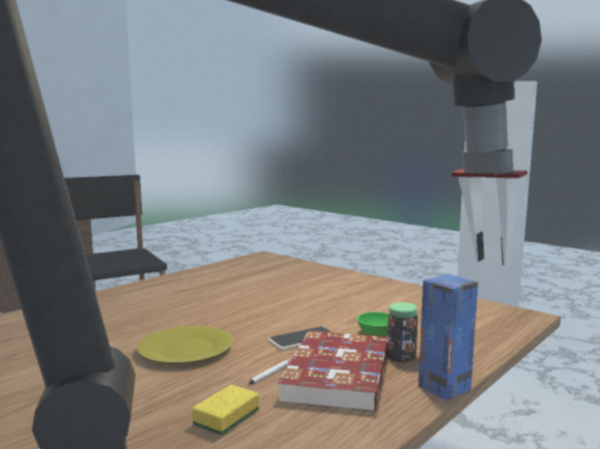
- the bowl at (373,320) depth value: 132.7 cm
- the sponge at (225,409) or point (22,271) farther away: the sponge at (225,409)
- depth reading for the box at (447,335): 96.6 cm
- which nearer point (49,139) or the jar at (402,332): point (49,139)
